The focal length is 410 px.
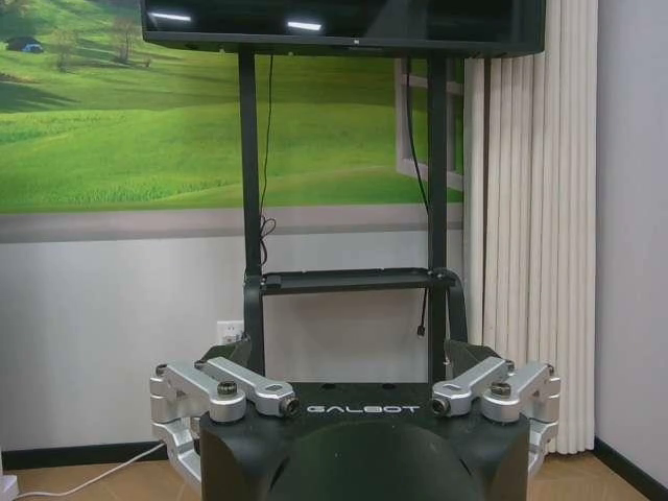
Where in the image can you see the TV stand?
(344, 277)

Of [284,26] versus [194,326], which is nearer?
[284,26]

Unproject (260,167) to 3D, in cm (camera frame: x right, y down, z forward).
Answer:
(-20.2, -25.7, 121.1)

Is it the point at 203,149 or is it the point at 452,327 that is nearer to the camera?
the point at 452,327

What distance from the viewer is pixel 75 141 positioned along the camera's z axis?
116.1 centimetres

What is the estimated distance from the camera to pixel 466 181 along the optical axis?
1195 mm

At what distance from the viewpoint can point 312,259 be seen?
1.257 meters

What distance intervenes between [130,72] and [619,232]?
1.441 m

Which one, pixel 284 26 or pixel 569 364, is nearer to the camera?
pixel 284 26

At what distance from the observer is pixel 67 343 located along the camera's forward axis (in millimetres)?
1221

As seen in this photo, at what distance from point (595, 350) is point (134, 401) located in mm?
1415

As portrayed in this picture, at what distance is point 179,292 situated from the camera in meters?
1.232

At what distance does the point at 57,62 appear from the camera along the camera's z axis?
1.136 meters

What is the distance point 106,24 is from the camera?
44.78 inches

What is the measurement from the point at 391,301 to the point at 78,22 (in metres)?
1.208

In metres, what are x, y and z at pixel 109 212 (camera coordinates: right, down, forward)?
(-0.642, -0.123, 1.190)

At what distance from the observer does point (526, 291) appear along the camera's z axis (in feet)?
3.841

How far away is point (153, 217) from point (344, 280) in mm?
608
